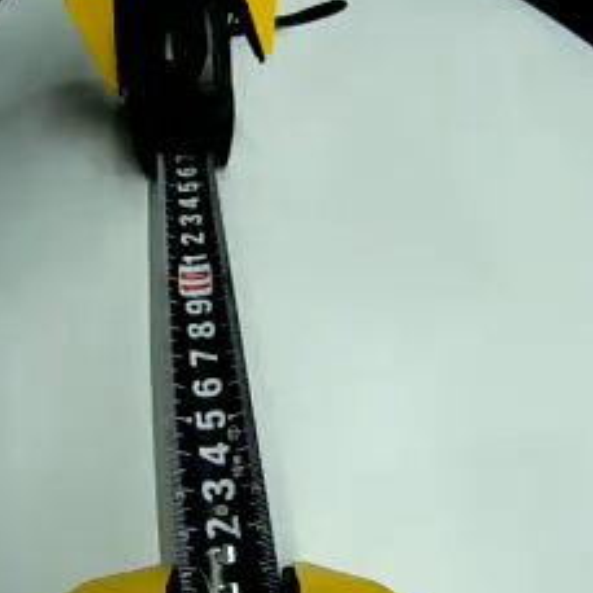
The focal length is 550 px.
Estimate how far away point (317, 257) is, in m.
0.195
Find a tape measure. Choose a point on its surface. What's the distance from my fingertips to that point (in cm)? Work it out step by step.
Where the fingertips would meet: pixel (247, 548), depth ≈ 12.5 cm
Tape measure: pixel (223, 558), depth ≈ 11.8 cm
Forward = object depth - fingertip depth = 11.8 - 12.5 = -0.7 cm
Right of the fingertips ≈ -0.6 cm
Down from the fingertips ≈ -0.1 cm
Straight-line distance = sqrt(forward^2 + right^2 + down^2) = sqrt((-0.7)^2 + (-0.6)^2 + (-0.1)^2) = 0.9 cm
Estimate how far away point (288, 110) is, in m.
0.260
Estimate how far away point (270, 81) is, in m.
0.280
